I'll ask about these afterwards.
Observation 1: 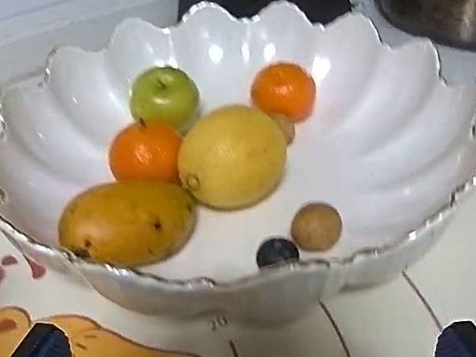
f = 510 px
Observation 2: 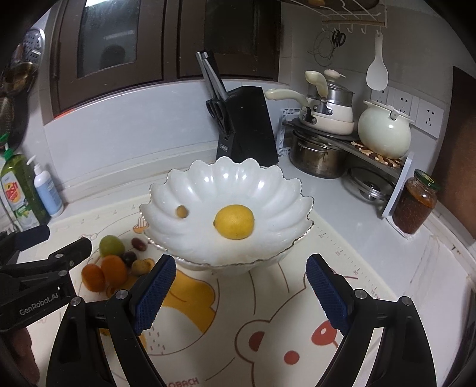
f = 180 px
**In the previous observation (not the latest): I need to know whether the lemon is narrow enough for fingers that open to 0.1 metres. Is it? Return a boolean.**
true

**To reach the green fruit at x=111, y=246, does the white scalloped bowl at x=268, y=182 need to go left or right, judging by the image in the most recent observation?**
left

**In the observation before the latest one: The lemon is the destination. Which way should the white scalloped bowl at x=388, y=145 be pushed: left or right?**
left

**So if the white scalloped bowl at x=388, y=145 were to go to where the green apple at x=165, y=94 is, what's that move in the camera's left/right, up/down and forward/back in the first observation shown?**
0.145 metres to the left; 0.034 metres up; 0.005 metres forward

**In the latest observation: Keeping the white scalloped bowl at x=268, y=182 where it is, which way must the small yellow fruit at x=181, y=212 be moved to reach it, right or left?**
right

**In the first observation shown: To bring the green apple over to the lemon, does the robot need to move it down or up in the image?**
down

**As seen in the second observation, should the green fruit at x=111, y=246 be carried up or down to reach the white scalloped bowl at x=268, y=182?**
up

